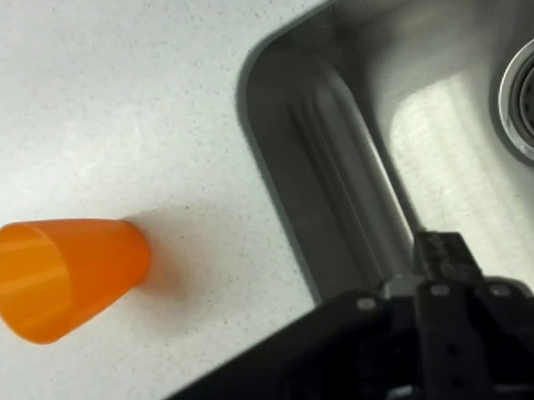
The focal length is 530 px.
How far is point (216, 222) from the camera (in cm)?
36.2
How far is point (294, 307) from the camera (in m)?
0.348
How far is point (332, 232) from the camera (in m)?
0.407
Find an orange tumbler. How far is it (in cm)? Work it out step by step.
Location: (64, 264)
Opposite edges: (65, 219), (71, 330)
Size in pixels = √((71 − 65)² + (330 − 219)²) = 111 px
Real size ≈ 7.0 cm
Depth = focal length × real size ÷ size in pixels = 530 × 7.0 ÷ 111 = 33.4 cm
